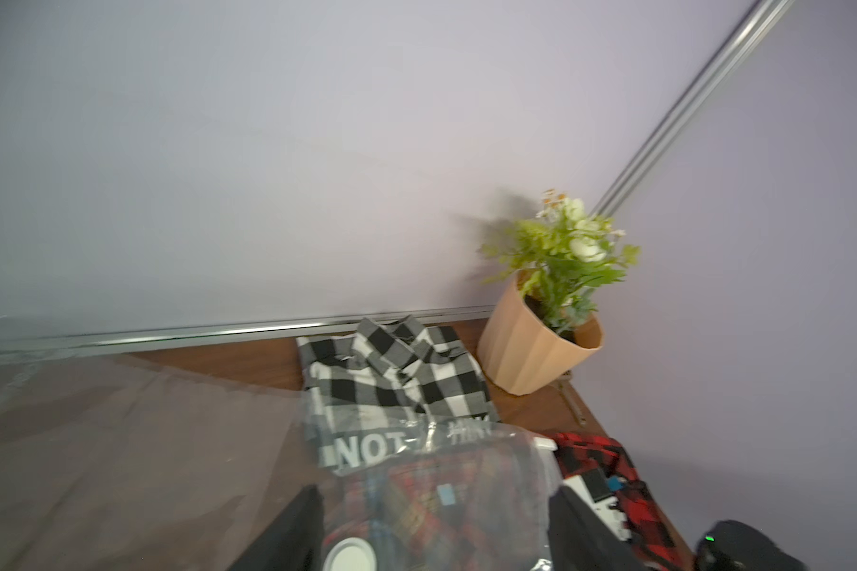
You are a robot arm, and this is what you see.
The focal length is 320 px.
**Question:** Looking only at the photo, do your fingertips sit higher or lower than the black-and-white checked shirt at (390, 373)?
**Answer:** lower

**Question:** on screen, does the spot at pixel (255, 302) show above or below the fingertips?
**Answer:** above

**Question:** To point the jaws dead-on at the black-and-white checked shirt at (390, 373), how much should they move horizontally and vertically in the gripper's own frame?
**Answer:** left by 0.071 metres; down by 0.250 metres

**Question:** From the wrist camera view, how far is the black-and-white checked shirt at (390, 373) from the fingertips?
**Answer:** 0.450 metres

